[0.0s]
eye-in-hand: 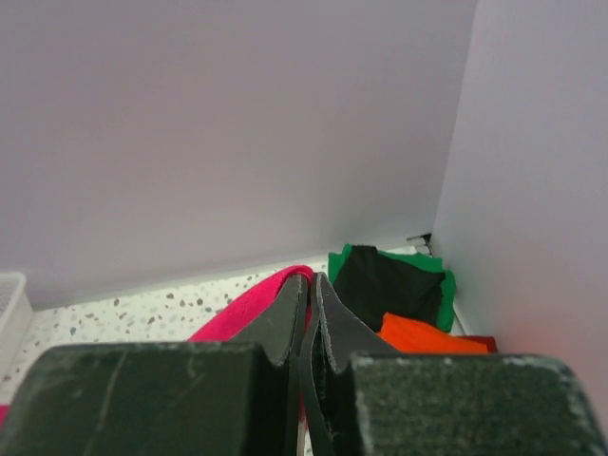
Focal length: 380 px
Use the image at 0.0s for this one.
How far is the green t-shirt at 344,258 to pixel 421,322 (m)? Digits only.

0.238

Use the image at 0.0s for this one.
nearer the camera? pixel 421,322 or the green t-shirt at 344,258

pixel 421,322

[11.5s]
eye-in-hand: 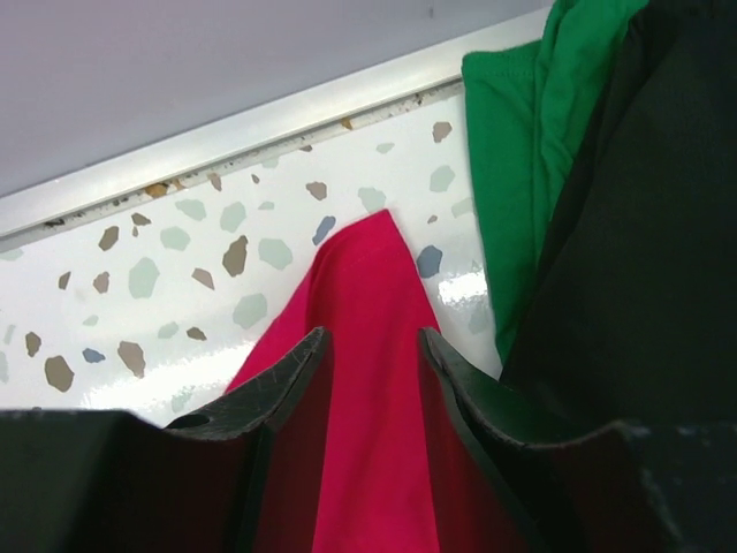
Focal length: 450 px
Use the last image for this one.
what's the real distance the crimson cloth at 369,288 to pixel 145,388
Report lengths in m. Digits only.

0.125

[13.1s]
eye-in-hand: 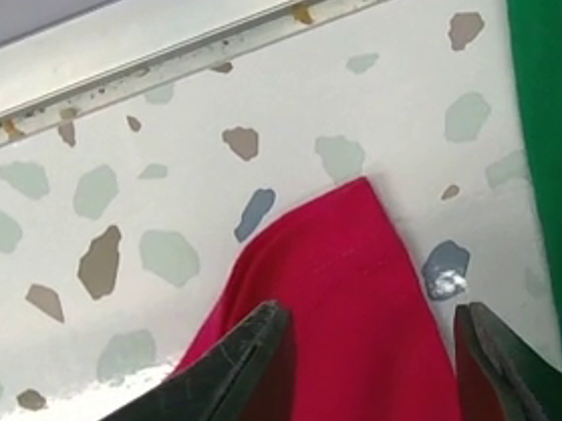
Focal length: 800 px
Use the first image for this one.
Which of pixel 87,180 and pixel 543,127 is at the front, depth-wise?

pixel 543,127

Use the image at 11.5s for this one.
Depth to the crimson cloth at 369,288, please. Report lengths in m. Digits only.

0.214

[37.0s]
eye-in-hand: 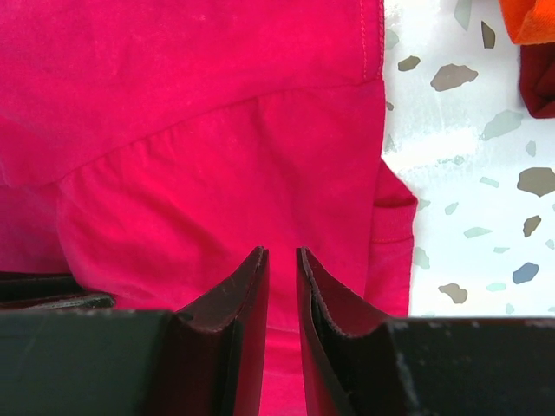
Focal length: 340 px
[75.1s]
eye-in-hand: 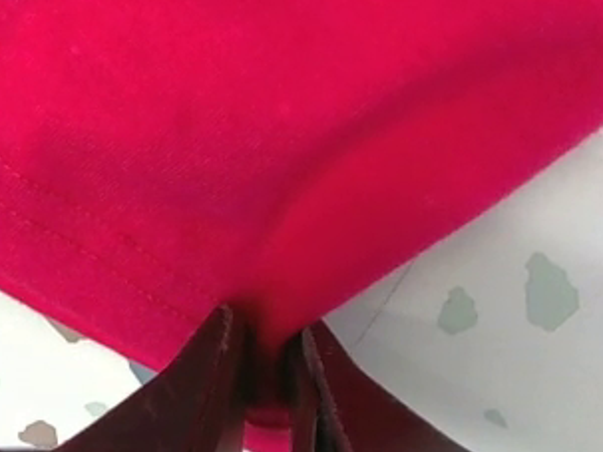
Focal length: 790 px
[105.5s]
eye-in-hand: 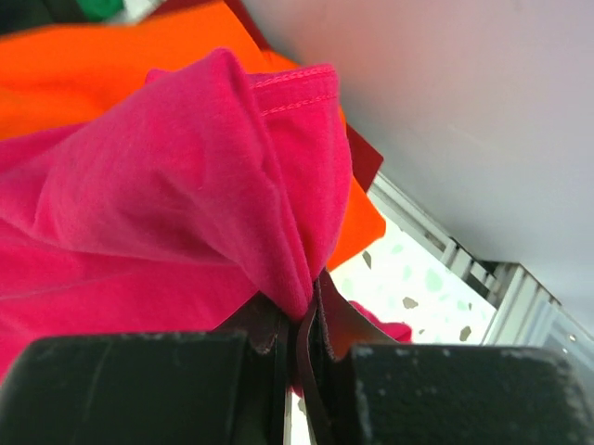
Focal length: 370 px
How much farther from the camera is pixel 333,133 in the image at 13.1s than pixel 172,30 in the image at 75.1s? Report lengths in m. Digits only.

0.092

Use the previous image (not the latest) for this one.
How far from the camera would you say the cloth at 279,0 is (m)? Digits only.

0.118

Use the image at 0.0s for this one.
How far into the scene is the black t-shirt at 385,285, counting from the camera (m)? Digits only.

0.777

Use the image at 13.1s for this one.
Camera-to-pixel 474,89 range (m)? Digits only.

0.205

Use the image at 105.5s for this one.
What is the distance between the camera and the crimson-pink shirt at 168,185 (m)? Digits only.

0.116

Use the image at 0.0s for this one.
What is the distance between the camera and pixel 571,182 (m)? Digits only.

0.454

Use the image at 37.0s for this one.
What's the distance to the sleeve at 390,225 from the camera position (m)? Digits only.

0.190

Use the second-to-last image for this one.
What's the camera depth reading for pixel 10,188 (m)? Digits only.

0.139

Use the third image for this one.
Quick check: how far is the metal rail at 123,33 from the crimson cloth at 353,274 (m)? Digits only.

0.105

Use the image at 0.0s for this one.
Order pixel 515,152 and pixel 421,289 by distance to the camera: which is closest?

pixel 515,152

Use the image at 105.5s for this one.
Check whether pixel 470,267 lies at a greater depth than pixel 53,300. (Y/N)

Y

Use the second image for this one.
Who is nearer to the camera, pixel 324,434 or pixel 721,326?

pixel 324,434

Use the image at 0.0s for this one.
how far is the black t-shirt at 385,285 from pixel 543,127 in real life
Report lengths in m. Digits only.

0.411

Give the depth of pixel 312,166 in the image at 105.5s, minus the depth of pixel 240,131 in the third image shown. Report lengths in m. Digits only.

-0.101

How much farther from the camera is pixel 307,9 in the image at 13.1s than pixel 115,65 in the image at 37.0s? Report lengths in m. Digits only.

0.062

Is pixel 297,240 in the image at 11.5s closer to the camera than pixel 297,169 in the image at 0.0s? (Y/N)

Y

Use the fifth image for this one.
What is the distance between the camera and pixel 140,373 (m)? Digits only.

0.165

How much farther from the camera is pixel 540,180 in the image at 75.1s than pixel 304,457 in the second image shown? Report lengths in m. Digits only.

0.031

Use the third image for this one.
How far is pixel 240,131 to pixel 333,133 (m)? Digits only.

0.026

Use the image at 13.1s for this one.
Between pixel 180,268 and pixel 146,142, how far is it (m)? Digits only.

0.037

